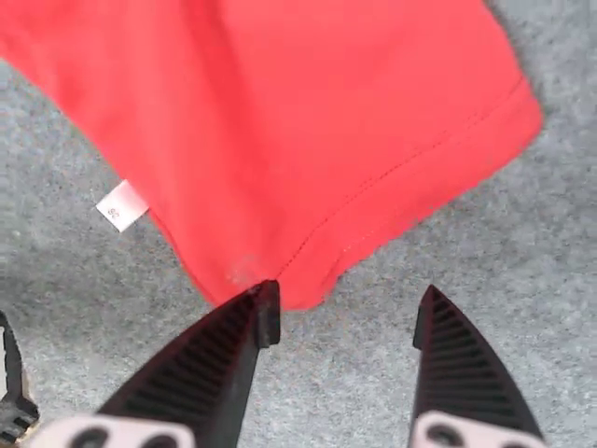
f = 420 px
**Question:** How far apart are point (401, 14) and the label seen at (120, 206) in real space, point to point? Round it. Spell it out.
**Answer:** fourteen centimetres

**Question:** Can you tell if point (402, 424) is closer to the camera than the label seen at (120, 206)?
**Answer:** no

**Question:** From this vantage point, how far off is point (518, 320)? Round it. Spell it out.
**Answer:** twenty-two centimetres

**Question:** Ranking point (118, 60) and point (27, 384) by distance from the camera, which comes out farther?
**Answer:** point (27, 384)

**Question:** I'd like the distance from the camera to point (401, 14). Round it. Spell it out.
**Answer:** fifteen centimetres

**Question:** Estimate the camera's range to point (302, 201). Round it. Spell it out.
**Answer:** eighteen centimetres

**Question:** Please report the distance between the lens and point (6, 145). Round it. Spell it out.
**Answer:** eighteen centimetres

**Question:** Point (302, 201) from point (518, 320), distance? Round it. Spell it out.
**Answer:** thirteen centimetres

